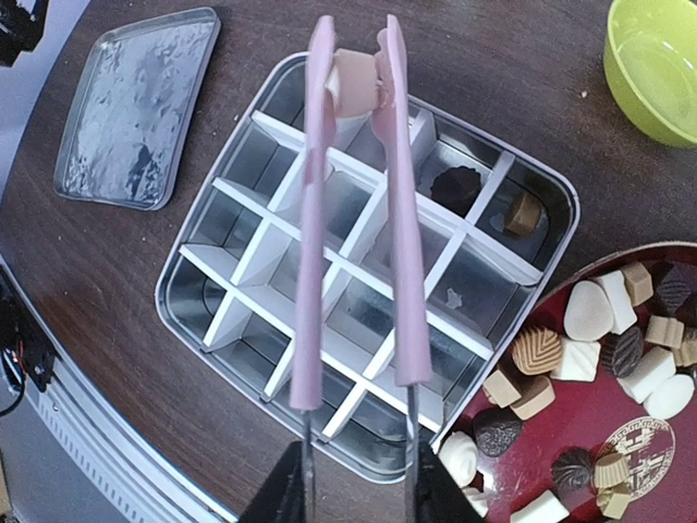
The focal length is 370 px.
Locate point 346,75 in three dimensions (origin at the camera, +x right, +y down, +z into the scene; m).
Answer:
(-0.002, -0.055, 0.103)

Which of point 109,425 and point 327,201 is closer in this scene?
point 327,201

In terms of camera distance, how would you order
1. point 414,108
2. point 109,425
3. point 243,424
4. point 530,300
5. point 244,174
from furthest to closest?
point 109,425 > point 243,424 > point 244,174 > point 414,108 > point 530,300

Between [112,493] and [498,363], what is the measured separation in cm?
40.4

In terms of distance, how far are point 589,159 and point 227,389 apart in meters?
0.30

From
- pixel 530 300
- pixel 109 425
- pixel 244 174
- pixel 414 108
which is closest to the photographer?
pixel 530 300

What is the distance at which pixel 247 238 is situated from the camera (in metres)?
0.25

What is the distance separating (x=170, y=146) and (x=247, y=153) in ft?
0.34

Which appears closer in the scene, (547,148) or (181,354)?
(547,148)

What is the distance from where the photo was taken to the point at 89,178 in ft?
0.97

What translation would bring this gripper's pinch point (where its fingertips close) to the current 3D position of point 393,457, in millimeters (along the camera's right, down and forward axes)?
(21, 61, 102)

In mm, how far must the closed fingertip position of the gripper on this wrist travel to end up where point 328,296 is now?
109

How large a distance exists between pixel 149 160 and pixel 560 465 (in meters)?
0.38

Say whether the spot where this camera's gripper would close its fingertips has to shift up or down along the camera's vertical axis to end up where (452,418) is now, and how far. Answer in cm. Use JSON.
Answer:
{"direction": "down", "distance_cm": 2.2}

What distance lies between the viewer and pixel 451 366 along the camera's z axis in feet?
0.69

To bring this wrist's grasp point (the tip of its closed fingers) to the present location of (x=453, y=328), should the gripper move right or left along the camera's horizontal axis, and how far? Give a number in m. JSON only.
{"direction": "right", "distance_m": 0.045}

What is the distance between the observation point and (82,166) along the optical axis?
0.980ft

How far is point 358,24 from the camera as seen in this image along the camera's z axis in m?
0.24

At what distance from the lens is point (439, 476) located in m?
0.07

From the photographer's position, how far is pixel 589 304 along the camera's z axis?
0.18 meters

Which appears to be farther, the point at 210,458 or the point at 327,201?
the point at 210,458

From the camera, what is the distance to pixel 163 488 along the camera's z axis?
0.27m

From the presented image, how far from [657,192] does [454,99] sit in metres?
0.15

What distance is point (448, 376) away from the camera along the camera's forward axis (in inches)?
8.29

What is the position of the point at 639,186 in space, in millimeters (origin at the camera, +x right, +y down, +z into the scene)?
(187, -47, 189)

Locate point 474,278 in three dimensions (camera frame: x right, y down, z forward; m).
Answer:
(0.071, 0.012, 0.211)

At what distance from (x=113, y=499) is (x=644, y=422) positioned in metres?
0.49
